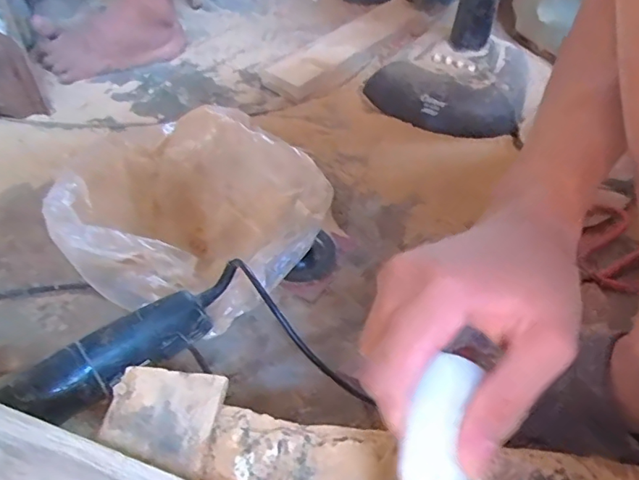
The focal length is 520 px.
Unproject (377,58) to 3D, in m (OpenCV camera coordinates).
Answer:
(0.099, -0.312, 0.888)

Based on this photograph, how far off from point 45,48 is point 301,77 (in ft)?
1.33

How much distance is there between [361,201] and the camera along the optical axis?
2.170 ft

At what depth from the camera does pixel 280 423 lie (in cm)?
30.3

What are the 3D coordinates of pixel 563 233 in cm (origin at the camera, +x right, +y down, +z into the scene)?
(12.5, -0.3, 26.4)

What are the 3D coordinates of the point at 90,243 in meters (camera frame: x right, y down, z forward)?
(-0.210, 0.003, 0.473)

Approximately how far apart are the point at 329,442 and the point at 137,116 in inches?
24.79

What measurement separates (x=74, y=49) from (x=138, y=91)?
12.6 cm

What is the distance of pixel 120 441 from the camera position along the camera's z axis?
10.98 inches

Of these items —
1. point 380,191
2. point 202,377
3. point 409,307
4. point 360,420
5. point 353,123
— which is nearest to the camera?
point 409,307

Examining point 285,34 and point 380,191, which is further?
point 285,34

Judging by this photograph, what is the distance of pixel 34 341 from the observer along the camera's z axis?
20.23 inches

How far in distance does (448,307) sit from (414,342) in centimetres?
2.1

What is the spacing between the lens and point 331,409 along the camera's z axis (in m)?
0.49

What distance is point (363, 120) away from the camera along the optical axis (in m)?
0.78

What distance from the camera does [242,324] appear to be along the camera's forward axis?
0.53m

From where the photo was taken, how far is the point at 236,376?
1.639 feet

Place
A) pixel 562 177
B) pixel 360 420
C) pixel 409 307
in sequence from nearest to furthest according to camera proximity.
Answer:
pixel 409 307
pixel 562 177
pixel 360 420

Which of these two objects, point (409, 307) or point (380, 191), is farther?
point (380, 191)

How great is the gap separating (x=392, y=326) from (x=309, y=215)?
0.32m

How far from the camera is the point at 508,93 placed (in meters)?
0.77

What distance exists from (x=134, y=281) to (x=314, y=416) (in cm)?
22.1

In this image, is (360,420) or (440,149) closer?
(360,420)
